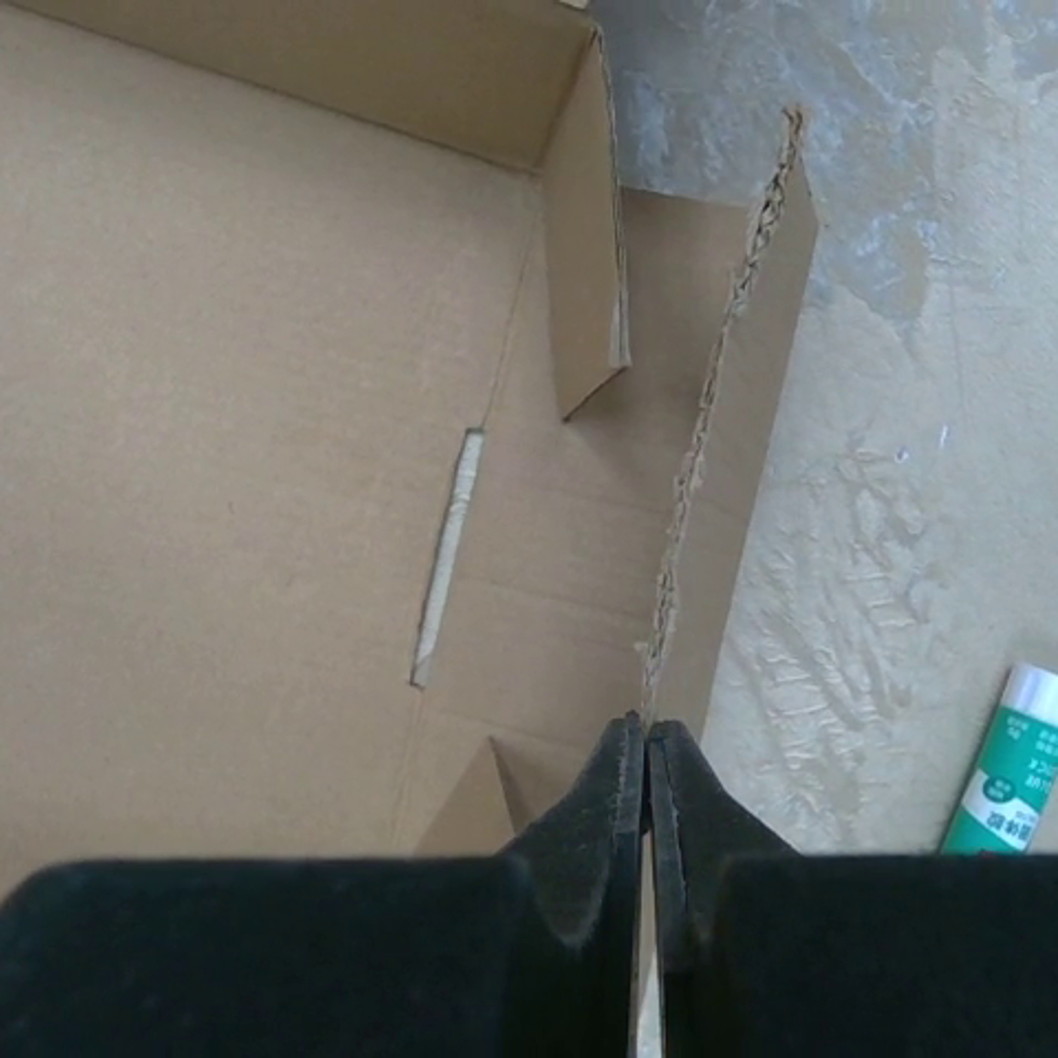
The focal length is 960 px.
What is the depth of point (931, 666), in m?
0.253
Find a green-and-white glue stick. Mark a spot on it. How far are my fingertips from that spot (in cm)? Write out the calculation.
Where the fingertips would meet: at (649, 712), depth ≈ 14.8 cm
Green-and-white glue stick: at (1043, 699), depth ≈ 24.4 cm
Forward = object depth − fingertip depth = 24.4 − 14.8 = 9.6 cm
Right of the fingertips ≈ 9.9 cm
Down from the fingertips ≈ 1.4 cm
Total distance = √(forward² + right² + down²) = √(9.6² + 9.9² + 1.4²) = 13.9 cm
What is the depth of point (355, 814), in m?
0.213
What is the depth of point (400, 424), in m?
0.210
